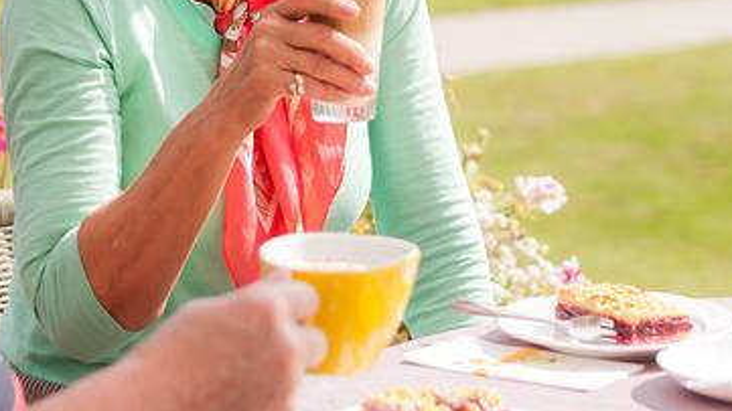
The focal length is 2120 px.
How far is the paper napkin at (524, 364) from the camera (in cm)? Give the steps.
Edges: (414, 344), (624, 380)
True span ≈ 24.6 cm
Span in the image = sqrt((624 - 414)^2 + (380 - 344)^2) = 213 px
Depth = focal length * true span / span in the image = 2120 * 24.6 / 213 = 244.8 cm
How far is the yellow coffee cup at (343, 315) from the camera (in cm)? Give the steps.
Edges: (261, 272), (418, 272)
True span ≈ 14.2 cm
Span in the image = 418 - 261 = 157 px
Depth = focal length * true span / span in the image = 2120 * 14.2 / 157 = 191.7 cm
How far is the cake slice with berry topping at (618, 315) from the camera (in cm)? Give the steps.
Edges: (556, 305), (693, 323)
True span ≈ 16.4 cm
Span in the image = sqrt((693 - 556)^2 + (323 - 305)^2) = 138 px
Depth = focal length * true span / span in the image = 2120 * 16.4 / 138 = 251.9 cm
